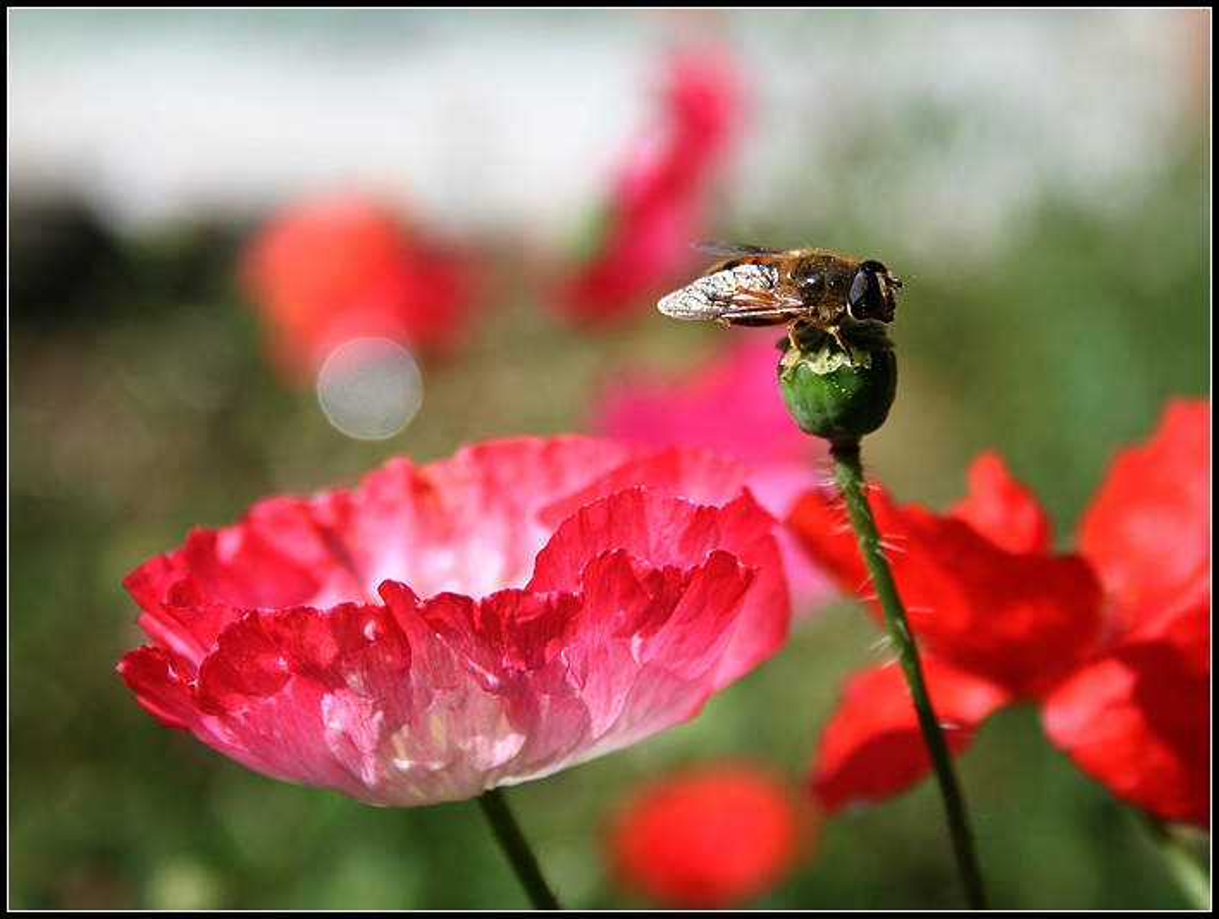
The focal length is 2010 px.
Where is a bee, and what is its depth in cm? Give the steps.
Pixel: (787, 291)
Edge pixels: (662, 298), (896, 295)
Size in pixels = sqrt((896 - 662)**2 + (298 - 295)**2) = 234 px
Real size ~ 1.5 cm
Depth = focal length * real size / size in pixels = 2010 * 1.5 / 234 = 12.9 cm
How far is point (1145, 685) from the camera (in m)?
0.152
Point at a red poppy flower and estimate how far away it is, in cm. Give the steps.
Pixel: (460, 618)
Edge pixels: (119, 670), (775, 567)
Size in pixels = sqrt((775 - 119)**2 + (670 - 567)**2) = 664 px
Real size ~ 4.6 cm
Depth = focal length * real size / size in pixels = 2010 * 4.6 / 664 = 13.9 cm
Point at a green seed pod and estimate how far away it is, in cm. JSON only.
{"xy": [839, 386], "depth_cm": 12.7}
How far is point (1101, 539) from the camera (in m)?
0.178
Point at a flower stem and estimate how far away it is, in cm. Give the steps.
Pixel: (909, 663)
Edge pixels: (841, 443), (985, 907)
Size in pixels = sqrt((985 - 841)**2 + (907 - 443)**2) = 486 px
Real size ~ 3.1 cm
Depth = focal length * real size / size in pixels = 2010 * 3.1 / 486 = 12.8 cm
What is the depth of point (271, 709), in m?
0.136
